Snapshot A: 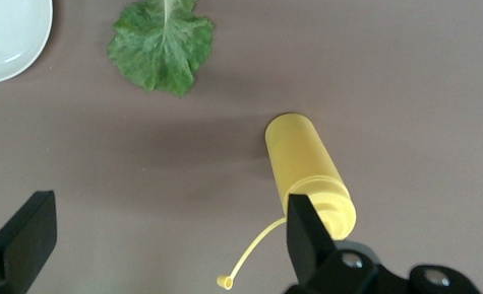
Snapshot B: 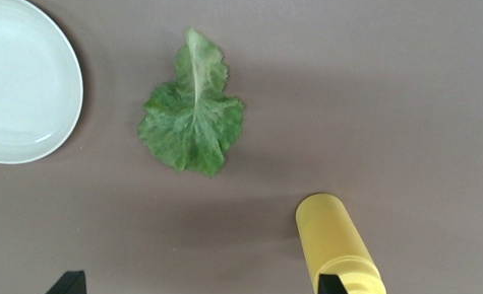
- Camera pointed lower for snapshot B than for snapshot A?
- no
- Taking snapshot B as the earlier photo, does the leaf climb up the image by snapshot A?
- yes
